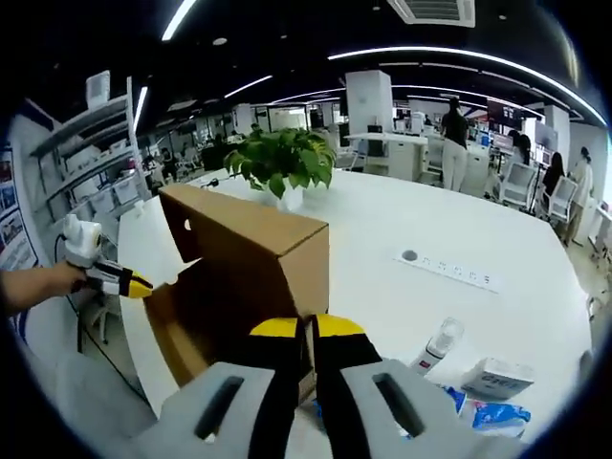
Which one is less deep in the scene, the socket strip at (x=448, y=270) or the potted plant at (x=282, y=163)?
the socket strip
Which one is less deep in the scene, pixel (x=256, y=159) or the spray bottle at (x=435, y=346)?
the spray bottle at (x=435, y=346)
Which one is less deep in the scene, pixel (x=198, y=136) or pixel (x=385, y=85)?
pixel (x=385, y=85)
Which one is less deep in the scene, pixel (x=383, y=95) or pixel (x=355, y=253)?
pixel (x=355, y=253)
